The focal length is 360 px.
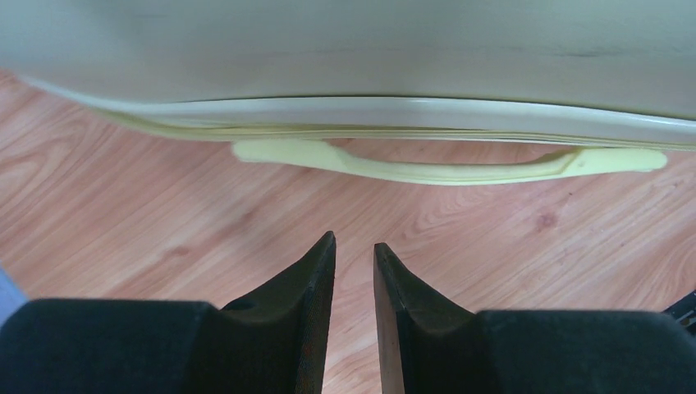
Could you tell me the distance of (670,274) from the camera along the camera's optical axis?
0.27 meters

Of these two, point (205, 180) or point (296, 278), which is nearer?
point (296, 278)

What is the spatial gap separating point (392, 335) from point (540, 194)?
0.735 ft

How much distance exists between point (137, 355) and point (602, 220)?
31.1 centimetres

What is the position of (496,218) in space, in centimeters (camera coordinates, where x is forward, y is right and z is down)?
(26.2, 10.5, 1.3)

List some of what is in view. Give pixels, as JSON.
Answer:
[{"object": "side handle", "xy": [444, 169]}]

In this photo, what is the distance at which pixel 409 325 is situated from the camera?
66 millimetres

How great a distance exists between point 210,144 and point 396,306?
0.21 m

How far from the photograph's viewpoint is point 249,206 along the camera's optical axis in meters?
0.26

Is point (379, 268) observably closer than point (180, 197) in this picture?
Yes

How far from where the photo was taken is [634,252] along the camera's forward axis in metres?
0.27

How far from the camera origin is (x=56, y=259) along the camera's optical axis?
0.26 m

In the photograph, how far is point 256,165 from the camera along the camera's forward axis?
0.830 feet

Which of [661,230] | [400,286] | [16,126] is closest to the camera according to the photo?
[400,286]

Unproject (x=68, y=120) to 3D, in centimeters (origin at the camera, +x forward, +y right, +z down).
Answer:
(24.6, -20.0, -5.6)

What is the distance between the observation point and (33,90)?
0.24 m

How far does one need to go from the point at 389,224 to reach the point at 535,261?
11.5 centimetres

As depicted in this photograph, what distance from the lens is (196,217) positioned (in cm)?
25.6
